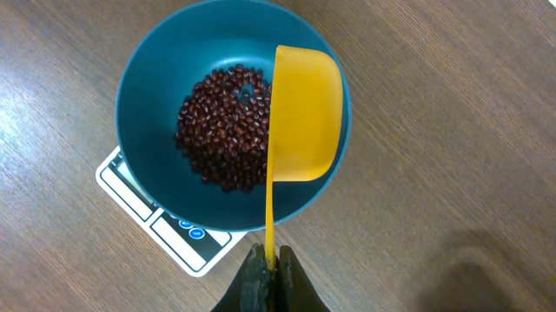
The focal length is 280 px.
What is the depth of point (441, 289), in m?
0.30
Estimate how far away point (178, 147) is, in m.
0.26
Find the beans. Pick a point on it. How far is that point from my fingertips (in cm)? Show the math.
Where the fingertips would meet: pixel (274, 258), depth ~ 9.5 cm
Beans: pixel (221, 130), depth ~ 25.6 cm
Forward = object depth - fingertip depth = 25.6 - 9.5 = 16.1 cm
Right of the fingertips ~ -4.8 cm
Down from the fingertips ~ -5.8 cm
Distance = sqrt(forward**2 + right**2 + down**2) = sqrt(16.1**2 + (-4.8)**2 + (-5.8)**2) = 17.8 cm
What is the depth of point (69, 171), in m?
0.30
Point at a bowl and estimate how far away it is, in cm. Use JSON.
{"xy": [148, 82], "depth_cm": 22.0}
